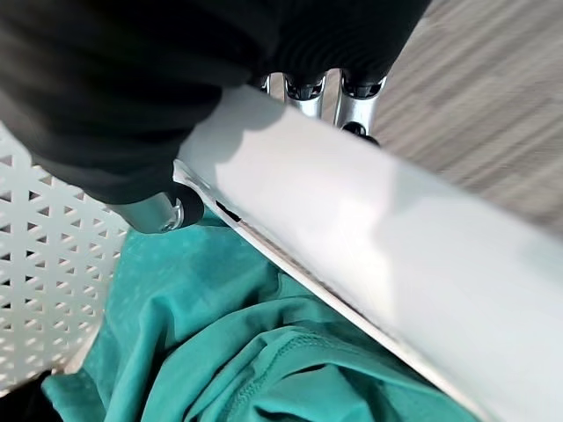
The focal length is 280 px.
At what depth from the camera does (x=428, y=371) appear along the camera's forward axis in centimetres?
6.2

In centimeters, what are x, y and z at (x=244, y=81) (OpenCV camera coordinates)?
(-0.6, -3.6, 7.0)

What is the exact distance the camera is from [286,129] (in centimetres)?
7.4

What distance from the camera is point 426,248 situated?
0.06 m

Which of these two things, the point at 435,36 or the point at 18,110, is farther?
the point at 435,36

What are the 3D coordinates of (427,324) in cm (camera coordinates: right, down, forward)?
(3.3, 2.1, 5.8)

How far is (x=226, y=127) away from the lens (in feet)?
0.27

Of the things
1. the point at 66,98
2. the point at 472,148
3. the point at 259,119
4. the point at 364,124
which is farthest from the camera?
the point at 472,148

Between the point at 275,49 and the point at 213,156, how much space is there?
32 millimetres

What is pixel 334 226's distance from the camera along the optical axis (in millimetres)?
68

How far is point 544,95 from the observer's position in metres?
0.55

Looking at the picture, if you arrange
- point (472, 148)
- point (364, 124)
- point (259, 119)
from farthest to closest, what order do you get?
point (472, 148) → point (364, 124) → point (259, 119)

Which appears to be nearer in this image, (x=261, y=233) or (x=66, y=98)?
(x=66, y=98)

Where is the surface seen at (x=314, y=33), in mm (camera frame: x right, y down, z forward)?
(11, -44, 65)

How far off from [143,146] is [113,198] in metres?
0.03

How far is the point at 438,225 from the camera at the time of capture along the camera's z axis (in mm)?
61

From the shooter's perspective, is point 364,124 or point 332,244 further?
point 364,124

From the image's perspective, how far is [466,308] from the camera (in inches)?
2.24

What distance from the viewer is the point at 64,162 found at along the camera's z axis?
0.214 ft

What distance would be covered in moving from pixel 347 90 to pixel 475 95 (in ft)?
2.32

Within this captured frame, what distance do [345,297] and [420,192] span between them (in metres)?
0.03

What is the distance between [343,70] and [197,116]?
0.06 metres
